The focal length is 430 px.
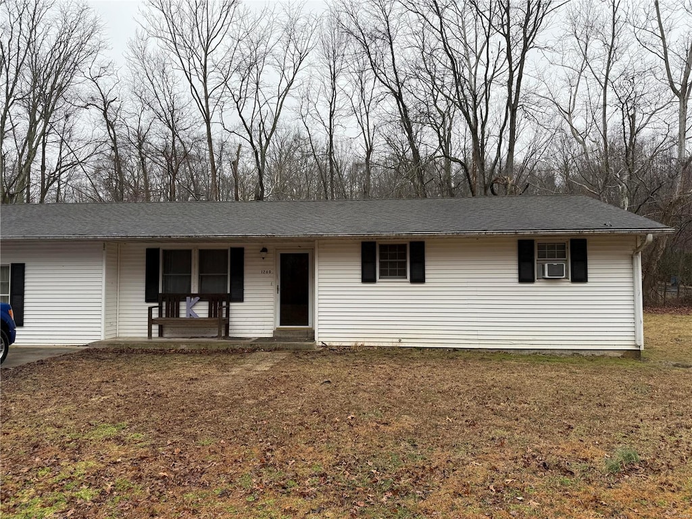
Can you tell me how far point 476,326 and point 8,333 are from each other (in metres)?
8.41

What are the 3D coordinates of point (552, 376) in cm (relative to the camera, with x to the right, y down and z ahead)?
(314, 178, 647)

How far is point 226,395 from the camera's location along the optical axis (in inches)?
215

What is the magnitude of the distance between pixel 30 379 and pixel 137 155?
66.0 ft

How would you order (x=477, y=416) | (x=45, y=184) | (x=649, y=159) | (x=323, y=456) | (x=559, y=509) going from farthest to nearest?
(x=45, y=184) > (x=649, y=159) > (x=477, y=416) > (x=323, y=456) > (x=559, y=509)

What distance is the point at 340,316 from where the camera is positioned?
8.98m

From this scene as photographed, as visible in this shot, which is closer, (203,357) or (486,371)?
(486,371)

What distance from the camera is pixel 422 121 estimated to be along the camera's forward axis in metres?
20.9

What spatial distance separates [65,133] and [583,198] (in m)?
23.7

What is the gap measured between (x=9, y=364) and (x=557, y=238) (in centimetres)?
1023

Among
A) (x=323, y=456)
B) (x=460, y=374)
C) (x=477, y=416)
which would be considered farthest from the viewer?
(x=460, y=374)

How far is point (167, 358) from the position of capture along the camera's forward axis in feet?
26.5

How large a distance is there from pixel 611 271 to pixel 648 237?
0.96 m

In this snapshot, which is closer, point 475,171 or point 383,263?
point 383,263

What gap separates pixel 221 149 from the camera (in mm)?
24062

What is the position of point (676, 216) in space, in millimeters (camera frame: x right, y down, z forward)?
(14339, -1860, 18453)

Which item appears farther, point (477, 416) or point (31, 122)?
point (31, 122)

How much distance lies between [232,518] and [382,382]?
366cm

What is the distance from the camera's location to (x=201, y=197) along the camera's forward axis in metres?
24.5

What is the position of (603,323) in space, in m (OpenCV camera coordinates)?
(4.97, 1.23, 8.21)

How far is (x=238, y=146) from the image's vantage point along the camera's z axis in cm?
2364

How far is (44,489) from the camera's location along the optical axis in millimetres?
3068

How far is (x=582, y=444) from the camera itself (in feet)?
12.6
